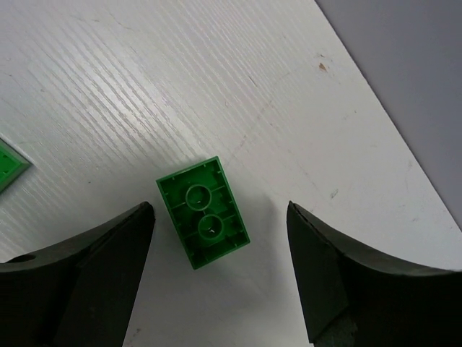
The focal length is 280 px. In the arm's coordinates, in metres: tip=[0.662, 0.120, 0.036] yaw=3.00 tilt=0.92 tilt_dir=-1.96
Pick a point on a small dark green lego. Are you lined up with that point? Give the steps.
Small dark green lego: pixel (196, 193)
Going straight down, the gripper lands at: (219, 209)
Gap right in the picture ≈ -0.012 m
Gap up in the picture ≈ 0.008 m
Picture right, in the arm's axes = (cos(yaw), sin(yaw)) = (cos(3.00), sin(3.00)) = (-0.990, 0.141)
Picture up, in the arm's axes = (-sin(yaw), cos(yaw)) = (-0.141, -0.990)
Move = gap right × picture right + gap up × picture up = -0.012 × (-0.990, 0.141) + 0.008 × (-0.141, -0.990) = (0.011, -0.010) m
Target = tip + move = (0.662, 0.120) + (0.011, -0.010) = (0.673, 0.110) m
Distance to move = √(0.011² + (-0.010)²) = 0.015 m
Lined up (within 0.02 m)? 0.015 < 0.02, so yes
